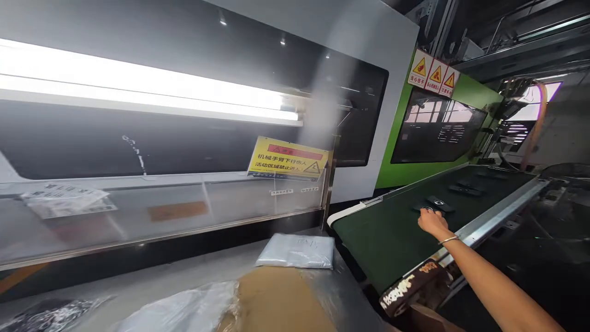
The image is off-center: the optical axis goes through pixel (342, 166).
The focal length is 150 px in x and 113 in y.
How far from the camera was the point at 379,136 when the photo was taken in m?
0.787

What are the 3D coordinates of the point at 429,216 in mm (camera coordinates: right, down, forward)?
(267, 205, 448)

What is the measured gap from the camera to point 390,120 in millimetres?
774

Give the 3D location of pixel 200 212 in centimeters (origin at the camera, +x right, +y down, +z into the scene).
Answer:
(-54.5, 23.5, 56.2)

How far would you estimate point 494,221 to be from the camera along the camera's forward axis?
0.543 meters

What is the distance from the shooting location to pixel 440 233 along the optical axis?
395 millimetres

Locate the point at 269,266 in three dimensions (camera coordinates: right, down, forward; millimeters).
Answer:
(-308, 561, 616)

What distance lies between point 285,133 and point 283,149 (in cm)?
26.7

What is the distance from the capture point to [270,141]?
54.2 cm

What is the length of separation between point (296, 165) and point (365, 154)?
0.379 m

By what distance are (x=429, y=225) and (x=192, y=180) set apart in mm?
785

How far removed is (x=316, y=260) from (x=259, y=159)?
0.601 metres

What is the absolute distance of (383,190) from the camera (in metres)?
1.001

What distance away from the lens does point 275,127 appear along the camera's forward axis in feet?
2.583

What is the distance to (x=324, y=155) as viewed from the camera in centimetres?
66.2

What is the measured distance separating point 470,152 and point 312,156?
1632mm

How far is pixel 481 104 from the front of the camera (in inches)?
45.76

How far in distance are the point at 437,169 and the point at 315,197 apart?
971 mm
